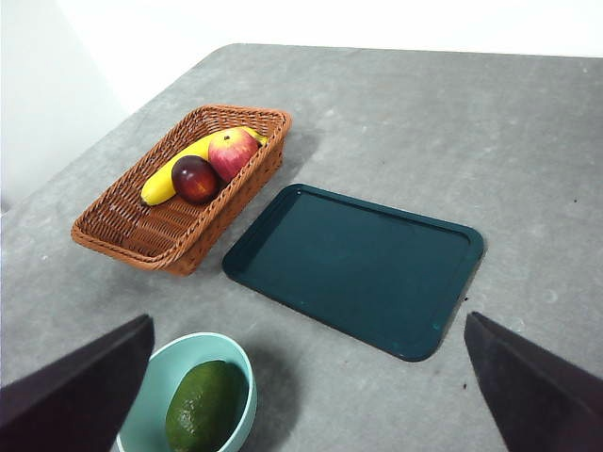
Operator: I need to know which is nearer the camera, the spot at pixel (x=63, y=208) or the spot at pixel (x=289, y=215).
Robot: the spot at pixel (x=289, y=215)
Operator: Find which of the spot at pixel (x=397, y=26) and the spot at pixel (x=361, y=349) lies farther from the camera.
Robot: the spot at pixel (x=397, y=26)
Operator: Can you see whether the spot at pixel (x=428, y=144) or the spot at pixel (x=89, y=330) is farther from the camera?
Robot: the spot at pixel (x=428, y=144)
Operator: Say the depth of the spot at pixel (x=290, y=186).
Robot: 58.5 centimetres
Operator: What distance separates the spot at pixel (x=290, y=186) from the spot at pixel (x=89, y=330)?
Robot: 30.6 centimetres
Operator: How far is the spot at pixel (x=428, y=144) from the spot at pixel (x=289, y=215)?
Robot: 21.4 centimetres
